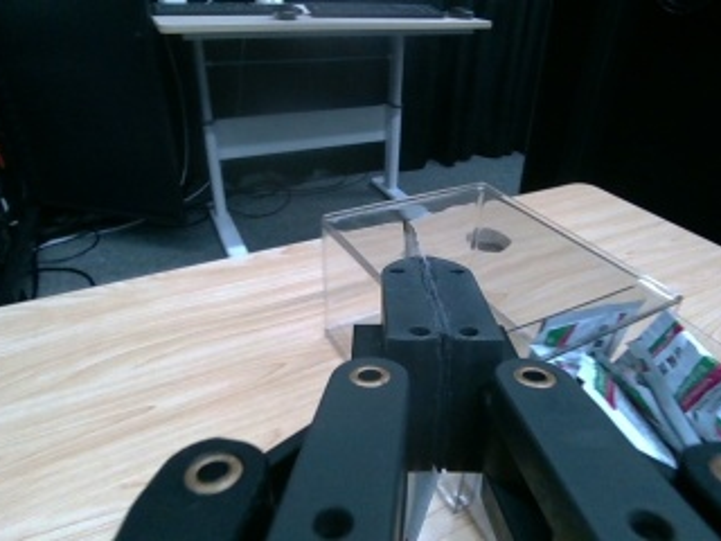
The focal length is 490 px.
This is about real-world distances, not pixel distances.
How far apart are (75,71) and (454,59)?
1490 mm

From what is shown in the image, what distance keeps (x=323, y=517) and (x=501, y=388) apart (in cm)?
3.3

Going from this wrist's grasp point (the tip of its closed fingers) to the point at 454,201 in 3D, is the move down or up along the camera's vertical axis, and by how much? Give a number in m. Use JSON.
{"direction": "up", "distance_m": 0.065}

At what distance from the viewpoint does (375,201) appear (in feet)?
6.688

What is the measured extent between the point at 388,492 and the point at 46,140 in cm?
180.0

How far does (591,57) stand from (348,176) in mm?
1160

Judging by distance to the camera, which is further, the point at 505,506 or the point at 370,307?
the point at 370,307

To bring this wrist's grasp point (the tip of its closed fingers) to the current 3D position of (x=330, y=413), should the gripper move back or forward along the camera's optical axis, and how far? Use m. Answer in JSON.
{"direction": "back", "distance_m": 0.049}

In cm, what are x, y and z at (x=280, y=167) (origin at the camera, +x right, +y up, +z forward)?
(-34.1, 43.9, 210.9)

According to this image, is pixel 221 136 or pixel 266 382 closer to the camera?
pixel 266 382

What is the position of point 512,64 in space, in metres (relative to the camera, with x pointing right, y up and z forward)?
(0.724, 0.980, 2.296)

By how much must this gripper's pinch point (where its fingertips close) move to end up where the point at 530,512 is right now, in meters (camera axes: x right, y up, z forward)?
(0.011, -0.026, -0.047)

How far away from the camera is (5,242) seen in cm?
139.5

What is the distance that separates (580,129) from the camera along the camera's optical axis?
4.639 ft

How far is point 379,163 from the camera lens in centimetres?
229.0

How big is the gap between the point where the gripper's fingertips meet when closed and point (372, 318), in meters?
0.206

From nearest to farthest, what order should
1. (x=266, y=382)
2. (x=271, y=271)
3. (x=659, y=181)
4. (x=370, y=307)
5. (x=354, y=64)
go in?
(x=370, y=307), (x=266, y=382), (x=271, y=271), (x=659, y=181), (x=354, y=64)

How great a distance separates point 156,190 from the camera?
1.552m

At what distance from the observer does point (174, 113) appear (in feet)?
5.513

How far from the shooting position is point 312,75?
5.873ft

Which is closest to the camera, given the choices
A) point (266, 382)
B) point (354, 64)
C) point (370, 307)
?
point (370, 307)

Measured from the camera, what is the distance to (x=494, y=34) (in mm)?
2176

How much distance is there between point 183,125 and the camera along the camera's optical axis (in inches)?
66.85

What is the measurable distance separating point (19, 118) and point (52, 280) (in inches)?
19.53

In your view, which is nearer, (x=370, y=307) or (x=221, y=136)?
(x=370, y=307)

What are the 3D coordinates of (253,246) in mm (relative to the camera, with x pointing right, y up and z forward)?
(-371, 82, 1718)

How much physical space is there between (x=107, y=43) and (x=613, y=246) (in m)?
1.349
